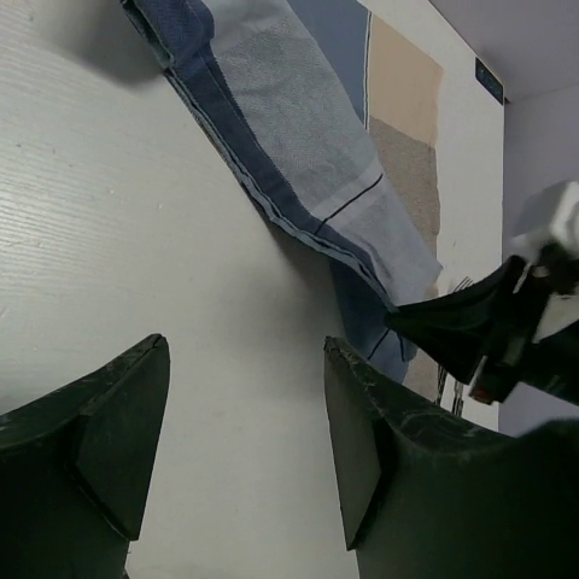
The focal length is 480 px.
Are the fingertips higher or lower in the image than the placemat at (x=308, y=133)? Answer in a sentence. In the image, the fingertips appear lower than the placemat at (x=308, y=133).
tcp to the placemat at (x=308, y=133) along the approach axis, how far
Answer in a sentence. Ignoring sideways offset, the placemat at (x=308, y=133) is ahead of the fingertips along the gripper's pointing direction by 0.263 m.
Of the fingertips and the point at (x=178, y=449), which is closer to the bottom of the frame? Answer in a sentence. The point at (x=178, y=449) is closer to the bottom edge than the fingertips.
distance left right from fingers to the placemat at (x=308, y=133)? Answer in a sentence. Taken left-right from the claw, the placemat at (x=308, y=133) is located 0.040 m to the right.
